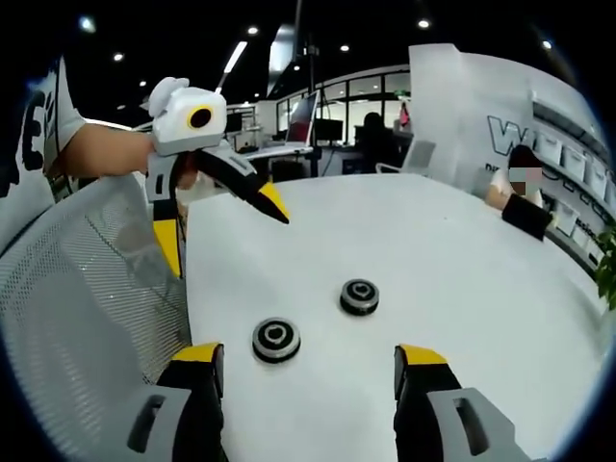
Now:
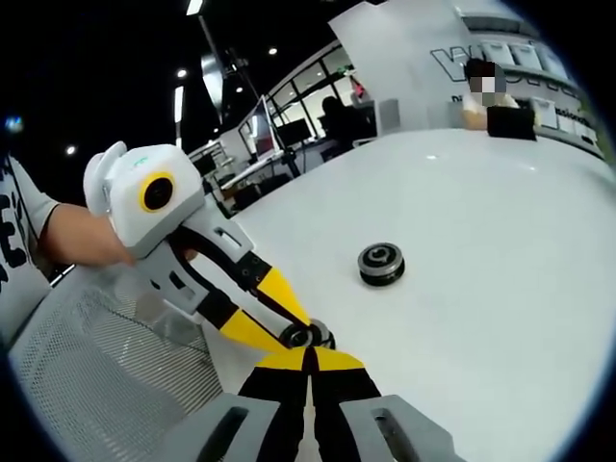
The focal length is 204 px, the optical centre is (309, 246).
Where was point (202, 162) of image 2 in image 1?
[231, 118]
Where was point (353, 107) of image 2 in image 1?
[392, 131]
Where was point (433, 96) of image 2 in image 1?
[469, 156]
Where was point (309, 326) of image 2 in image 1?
[285, 325]
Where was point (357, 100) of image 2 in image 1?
[399, 127]
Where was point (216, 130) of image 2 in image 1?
[256, 95]
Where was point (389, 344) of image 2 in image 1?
[342, 363]
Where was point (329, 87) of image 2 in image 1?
[379, 103]
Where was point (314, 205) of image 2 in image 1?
[320, 214]
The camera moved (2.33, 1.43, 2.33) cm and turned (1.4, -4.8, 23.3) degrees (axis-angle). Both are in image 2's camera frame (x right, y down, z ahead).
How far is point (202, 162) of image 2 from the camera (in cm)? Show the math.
In image 1: (231, 118)
Lens distortion: too large to triangulate
Depth by eye ≈ 280.5 cm
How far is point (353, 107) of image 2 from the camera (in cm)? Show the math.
In image 1: (392, 131)
Lens distortion: too large to triangulate
Depth by eye ≈ 198.5 cm
